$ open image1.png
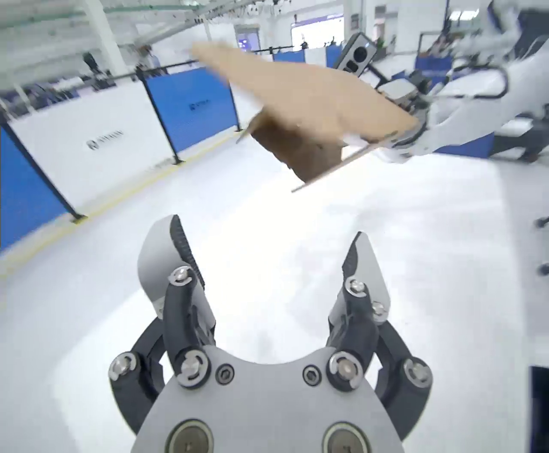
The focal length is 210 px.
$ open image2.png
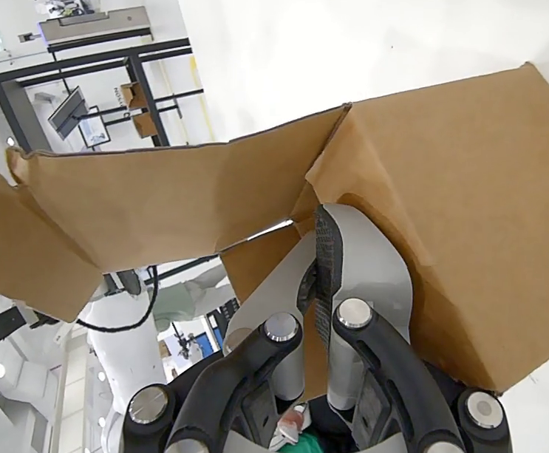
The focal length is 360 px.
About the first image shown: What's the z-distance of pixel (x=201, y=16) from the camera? 4.29 metres
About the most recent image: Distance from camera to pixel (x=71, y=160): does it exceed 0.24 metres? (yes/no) no
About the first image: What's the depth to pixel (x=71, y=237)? 1.81 metres
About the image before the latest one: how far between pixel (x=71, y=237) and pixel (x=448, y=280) 2.58 metres
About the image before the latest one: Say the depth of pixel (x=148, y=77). 2.40 metres
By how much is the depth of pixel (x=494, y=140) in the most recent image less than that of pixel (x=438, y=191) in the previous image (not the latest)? 0.39 metres
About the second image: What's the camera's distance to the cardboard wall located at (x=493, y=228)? 0.09 metres
